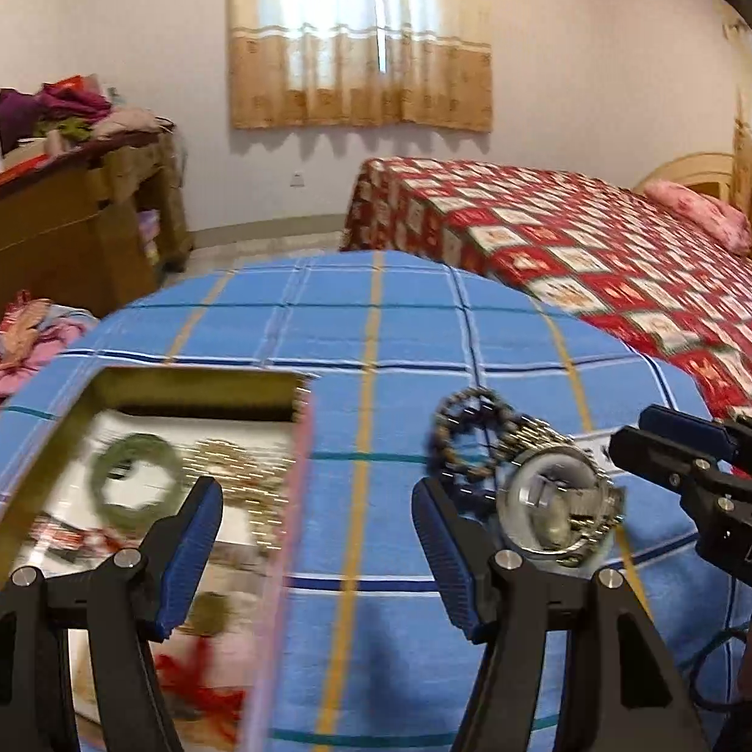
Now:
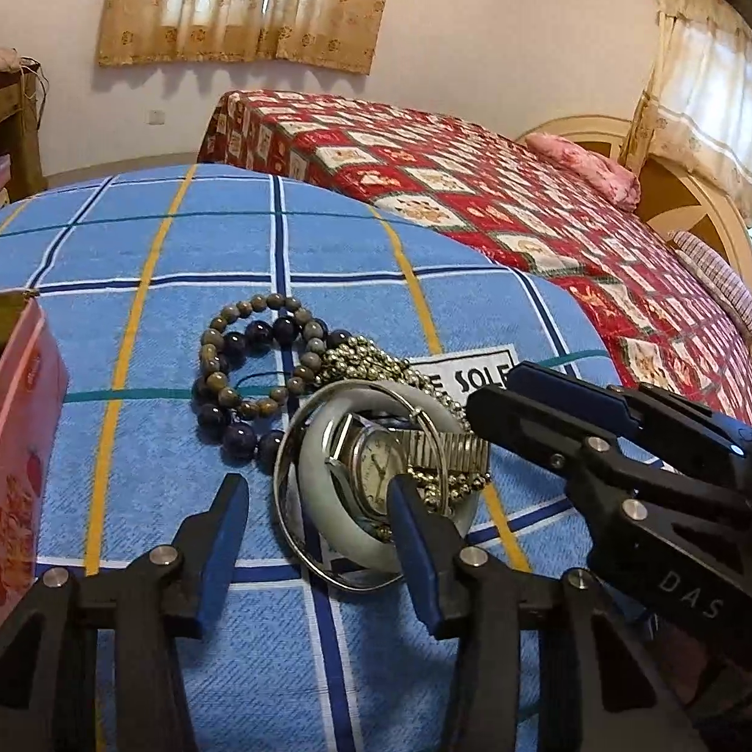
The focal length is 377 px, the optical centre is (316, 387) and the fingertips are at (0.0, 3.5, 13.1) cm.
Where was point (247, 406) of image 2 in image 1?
[471, 472]
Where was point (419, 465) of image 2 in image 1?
[577, 514]
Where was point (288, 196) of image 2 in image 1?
[467, 291]
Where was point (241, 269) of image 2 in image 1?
[444, 360]
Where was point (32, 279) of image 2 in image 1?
[261, 351]
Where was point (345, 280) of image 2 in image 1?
[523, 370]
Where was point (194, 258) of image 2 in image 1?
[404, 347]
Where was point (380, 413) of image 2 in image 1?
[551, 477]
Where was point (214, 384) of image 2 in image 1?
[447, 455]
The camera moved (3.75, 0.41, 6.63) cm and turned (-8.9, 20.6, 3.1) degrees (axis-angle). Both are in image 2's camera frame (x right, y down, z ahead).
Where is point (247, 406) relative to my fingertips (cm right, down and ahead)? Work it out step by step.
Same point in image 1: (471, 472)
Lens distortion: too large to triangulate
Depth by eye ≈ 14.0 cm
Right of the camera = (x - centre x) * depth / focal length = (247 - 316) * 14.0 / 377 = -2.6 cm
Down from the camera = (y - centre y) * depth / focal length = (406 - 387) * 14.0 / 377 = 0.7 cm
From the fingertips = (right, down, depth) - fingertips = (-2.6, 0.7, 14.0) - (0.0, 3.5, 13.1) = (-2.6, -2.8, 0.9) cm
Between the fingers? no
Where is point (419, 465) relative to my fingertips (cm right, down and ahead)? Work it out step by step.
Same point in image 1: (577, 514)
Lens distortion: too large to triangulate
Depth by eye ≈ 12.8 cm
Right of the camera ≈ 3.6 cm
Down from the camera ≈ 2.8 cm
From the fingertips = (right, down, depth) - fingertips = (3.6, 2.8, 12.8) - (0.0, 3.5, 13.1) = (3.6, -0.7, -0.3) cm
Between the fingers? maybe
